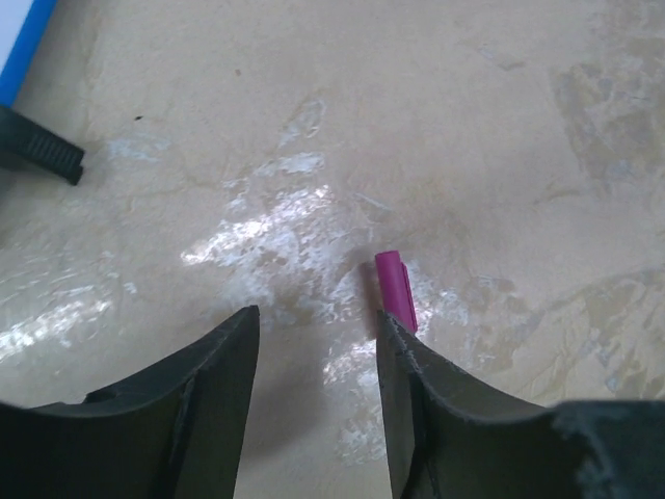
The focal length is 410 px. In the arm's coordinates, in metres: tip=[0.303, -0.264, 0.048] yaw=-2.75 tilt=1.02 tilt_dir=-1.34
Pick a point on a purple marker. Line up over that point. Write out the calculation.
Purple marker: at (393, 276)
Spot straight below the gripper: (299, 319)
Gap right in the picture ≈ 0.037 m
Gap up in the picture ≈ 0.018 m
Picture right, in the arm's axes = (cos(yaw), sin(yaw)) = (cos(-2.75), sin(-2.75)) = (-0.924, -0.382)
Picture up, in the arm's axes = (-sin(yaw), cos(yaw)) = (0.382, -0.924)
Move = gap right × picture right + gap up × picture up = 0.037 × (-0.924, -0.382) + 0.018 × (0.382, -0.924) = (-0.027, -0.031) m
Goal = tip + move = (0.303, -0.264) + (-0.027, -0.031) = (0.276, -0.295) m
Distance to move = √((-0.027)² + (-0.031)²) = 0.041 m
Lined up before moving (within 0.02 m)? 0.041 ≥ 0.02, so no
